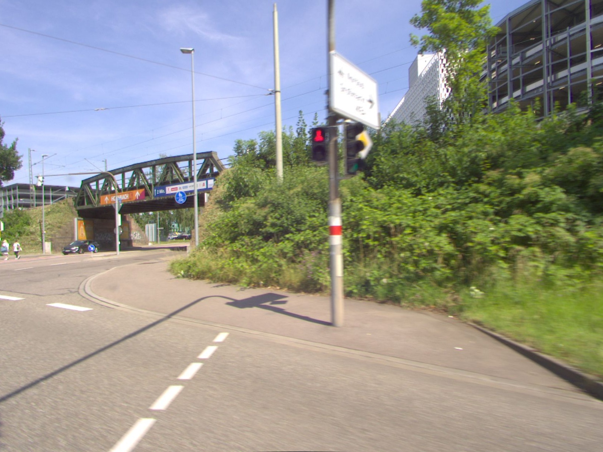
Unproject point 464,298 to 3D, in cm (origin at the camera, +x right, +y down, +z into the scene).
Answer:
(300, 128, 682)

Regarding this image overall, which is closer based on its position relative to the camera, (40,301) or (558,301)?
(558,301)

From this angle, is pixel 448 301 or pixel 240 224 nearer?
pixel 448 301

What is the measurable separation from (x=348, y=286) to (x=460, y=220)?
9.53 ft

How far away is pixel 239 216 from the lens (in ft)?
42.9

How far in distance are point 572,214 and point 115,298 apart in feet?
34.1

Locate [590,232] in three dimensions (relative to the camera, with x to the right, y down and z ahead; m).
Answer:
(5.54, 0.12, 7.16)

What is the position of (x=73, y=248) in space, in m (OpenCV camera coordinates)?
(-23.70, 2.24, 38.13)

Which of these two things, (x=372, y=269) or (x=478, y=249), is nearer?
(x=478, y=249)

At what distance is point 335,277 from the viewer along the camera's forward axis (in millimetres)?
9498

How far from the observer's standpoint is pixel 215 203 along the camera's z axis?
77.1ft

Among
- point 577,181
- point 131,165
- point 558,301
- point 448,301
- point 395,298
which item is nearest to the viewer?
point 558,301

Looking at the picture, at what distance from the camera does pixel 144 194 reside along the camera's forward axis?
38.0m

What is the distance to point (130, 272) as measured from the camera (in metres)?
15.4

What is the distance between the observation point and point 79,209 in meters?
47.2

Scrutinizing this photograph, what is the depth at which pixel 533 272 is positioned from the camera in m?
6.69

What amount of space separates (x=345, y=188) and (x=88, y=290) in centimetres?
805

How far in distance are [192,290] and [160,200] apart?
114ft

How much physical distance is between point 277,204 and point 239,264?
7.38 feet

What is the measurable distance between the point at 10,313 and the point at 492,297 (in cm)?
933

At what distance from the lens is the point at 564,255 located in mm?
7275

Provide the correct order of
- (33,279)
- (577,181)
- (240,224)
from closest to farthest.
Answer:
(577,181) < (240,224) < (33,279)

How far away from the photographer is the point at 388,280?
27.3ft
